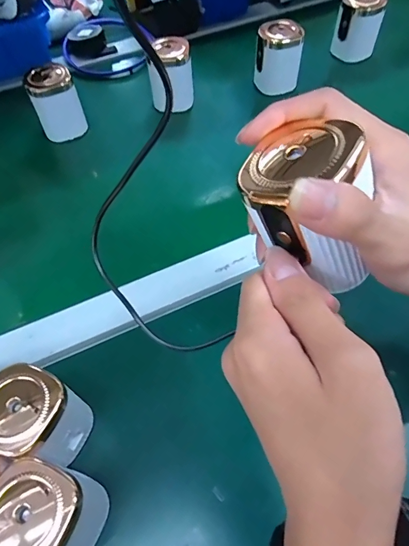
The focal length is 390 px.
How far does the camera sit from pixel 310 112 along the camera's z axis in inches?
7.30

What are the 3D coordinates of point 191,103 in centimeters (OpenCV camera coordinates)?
(-1.8, -23.1, 52.5)

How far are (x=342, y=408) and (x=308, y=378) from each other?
0.051 feet

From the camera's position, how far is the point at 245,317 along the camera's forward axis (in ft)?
0.563

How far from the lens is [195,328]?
1.163ft

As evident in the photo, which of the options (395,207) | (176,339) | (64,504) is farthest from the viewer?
(176,339)

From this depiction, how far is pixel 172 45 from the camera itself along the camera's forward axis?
1.566ft

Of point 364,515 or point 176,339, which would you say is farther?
point 176,339

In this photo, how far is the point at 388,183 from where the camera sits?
179 mm

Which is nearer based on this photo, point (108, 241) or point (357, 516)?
point (357, 516)

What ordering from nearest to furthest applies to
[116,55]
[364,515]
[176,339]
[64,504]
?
[364,515]
[64,504]
[176,339]
[116,55]

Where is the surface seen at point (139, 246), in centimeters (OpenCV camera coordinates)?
(-9.0, -3.6, 53.6)

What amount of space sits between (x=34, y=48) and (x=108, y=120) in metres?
0.138

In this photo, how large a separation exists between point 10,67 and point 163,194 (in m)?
0.301

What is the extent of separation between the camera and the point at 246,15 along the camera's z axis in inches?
25.75

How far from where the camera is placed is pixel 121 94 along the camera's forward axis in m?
0.610

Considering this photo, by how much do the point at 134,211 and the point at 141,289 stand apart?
19.1 centimetres

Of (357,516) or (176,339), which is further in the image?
(176,339)

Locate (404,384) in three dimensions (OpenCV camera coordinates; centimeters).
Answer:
(16.6, 9.3, 32.0)

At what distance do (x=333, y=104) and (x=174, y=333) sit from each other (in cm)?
23.3

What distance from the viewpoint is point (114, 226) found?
1.727 ft

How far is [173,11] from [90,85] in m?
0.176

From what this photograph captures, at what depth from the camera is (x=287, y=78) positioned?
1.707 ft
